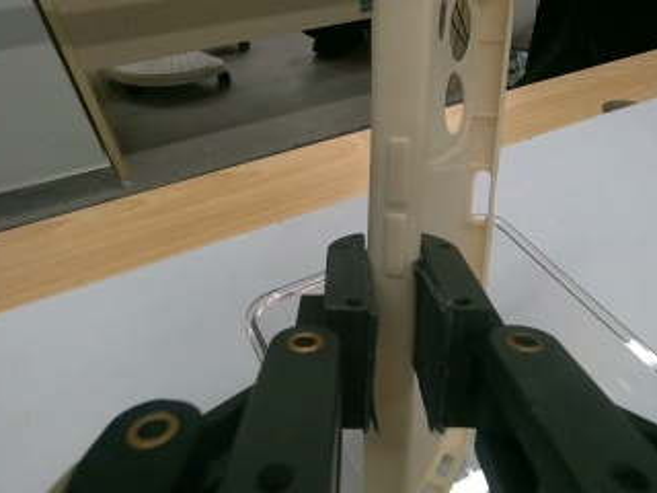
What's the camera depth reading for the point at (269, 29)? Answer: 4.1 feet
camera to the point at (74, 196) longer than camera to the point at (224, 95)? Answer: no
Let me check the distance from the point at (269, 29) to the point at (19, 387). Answer: 4.1 feet
Check if the point at (230, 38) is closer to camera than the point at (454, 401). Answer: no
Which one is deeper in the image, the point at (97, 194) or the point at (19, 387)? Answer: the point at (97, 194)
Please estimate how far the point at (454, 401) lies from the point at (97, 194). Answer: 4.5 feet
